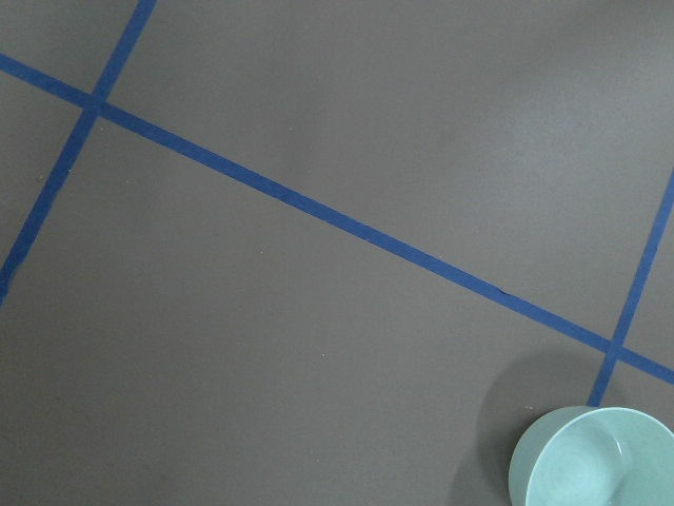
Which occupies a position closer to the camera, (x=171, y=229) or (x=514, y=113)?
(x=171, y=229)

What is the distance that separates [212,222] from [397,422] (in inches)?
7.28

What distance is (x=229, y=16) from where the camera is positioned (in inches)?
13.00

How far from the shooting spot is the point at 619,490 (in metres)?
0.348

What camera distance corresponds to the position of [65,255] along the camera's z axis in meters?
0.313

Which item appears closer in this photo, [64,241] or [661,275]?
[64,241]

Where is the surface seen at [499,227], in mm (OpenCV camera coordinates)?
(116, -20, 350)

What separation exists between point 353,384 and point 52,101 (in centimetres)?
27.1

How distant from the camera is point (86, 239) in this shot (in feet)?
1.034

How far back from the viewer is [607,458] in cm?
34.9

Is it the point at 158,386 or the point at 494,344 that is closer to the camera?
the point at 158,386

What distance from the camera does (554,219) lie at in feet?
1.165

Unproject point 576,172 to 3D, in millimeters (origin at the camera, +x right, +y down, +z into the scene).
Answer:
(176, -61, 358)

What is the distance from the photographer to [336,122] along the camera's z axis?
0.338 meters

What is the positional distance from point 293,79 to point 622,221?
26.1 cm

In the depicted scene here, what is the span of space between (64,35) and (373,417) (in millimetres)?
325

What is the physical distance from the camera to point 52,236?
31.3cm

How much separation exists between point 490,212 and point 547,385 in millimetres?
130

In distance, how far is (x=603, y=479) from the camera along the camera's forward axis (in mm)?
348

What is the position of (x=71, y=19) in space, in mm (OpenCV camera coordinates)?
(-174, -154, 318)
